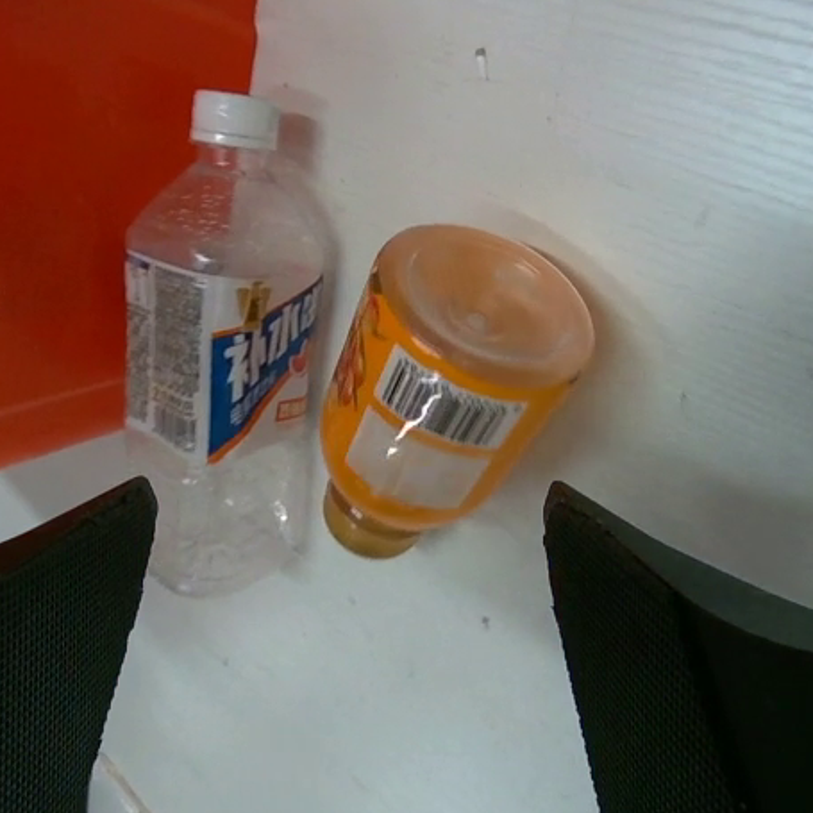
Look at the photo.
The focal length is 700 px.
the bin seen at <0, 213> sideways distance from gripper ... 12 cm to the left
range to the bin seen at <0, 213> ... 23 cm
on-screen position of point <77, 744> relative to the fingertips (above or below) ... below
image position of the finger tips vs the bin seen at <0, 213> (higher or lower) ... lower
